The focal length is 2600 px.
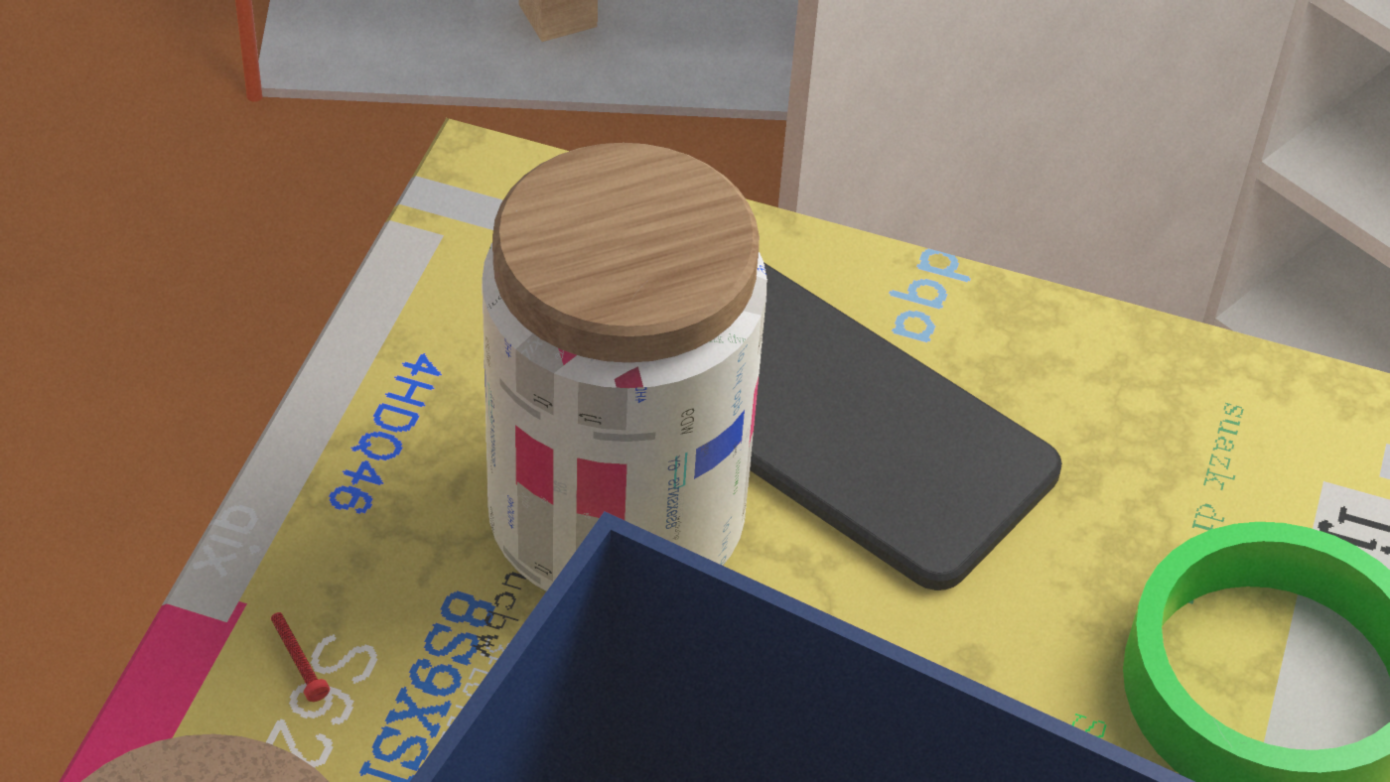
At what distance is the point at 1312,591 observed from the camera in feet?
2.689

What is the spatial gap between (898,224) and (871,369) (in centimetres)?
63.1

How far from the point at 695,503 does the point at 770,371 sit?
0.102 meters

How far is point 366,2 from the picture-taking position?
90.74 inches

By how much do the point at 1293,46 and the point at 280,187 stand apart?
880mm

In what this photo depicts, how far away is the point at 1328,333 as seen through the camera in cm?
187.5

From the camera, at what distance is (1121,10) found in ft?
4.944

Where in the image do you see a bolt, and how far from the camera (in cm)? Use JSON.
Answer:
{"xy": [300, 660], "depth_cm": 78.4}

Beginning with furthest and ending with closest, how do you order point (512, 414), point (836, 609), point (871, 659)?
point (836, 609) → point (512, 414) → point (871, 659)

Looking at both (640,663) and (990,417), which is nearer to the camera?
(640,663)

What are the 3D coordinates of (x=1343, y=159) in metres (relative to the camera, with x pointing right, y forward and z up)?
(0.440, 1.765, 0.157)

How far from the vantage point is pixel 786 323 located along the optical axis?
877 mm

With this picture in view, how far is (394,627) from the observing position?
0.800m

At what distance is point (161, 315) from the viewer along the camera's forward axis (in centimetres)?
207.0

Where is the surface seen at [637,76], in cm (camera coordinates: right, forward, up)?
(-5.0, 225.8, 27.3)

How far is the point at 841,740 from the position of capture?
2.272ft

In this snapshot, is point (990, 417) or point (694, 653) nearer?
point (694, 653)

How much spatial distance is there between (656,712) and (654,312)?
0.113 meters
